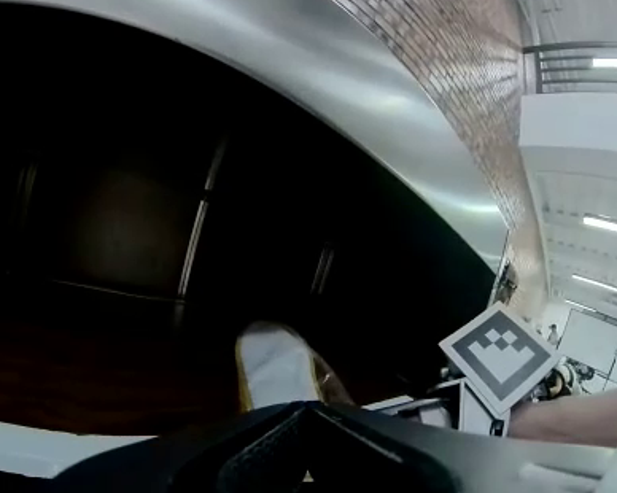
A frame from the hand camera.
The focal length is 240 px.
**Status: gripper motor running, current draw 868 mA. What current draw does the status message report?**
The reported current draw is 868 mA.

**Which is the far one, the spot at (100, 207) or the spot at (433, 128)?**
spot at (100, 207)

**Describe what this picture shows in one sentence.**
A wide-angle view from a gripper shows a pale, rounded object with a yellowish edge in front of a large dark area with a silvery rim, with a brick wall and a bright room off to the right.

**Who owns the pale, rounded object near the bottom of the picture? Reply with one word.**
Unknown

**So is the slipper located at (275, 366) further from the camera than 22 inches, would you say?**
no

